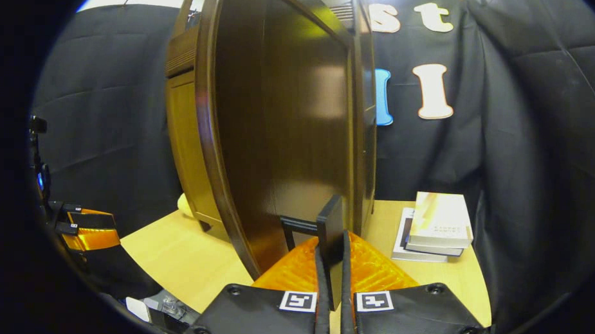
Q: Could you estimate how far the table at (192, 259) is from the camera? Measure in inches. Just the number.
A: 21.0
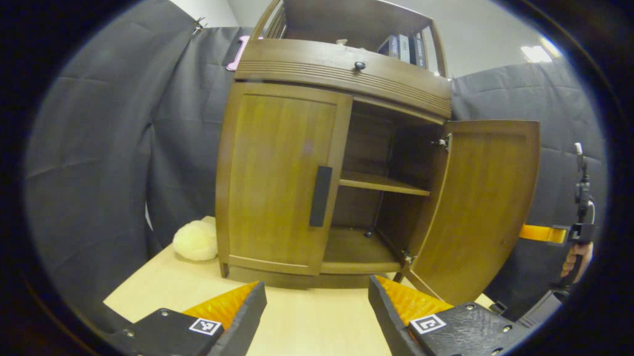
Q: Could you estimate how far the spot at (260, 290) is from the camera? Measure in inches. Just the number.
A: 5.0
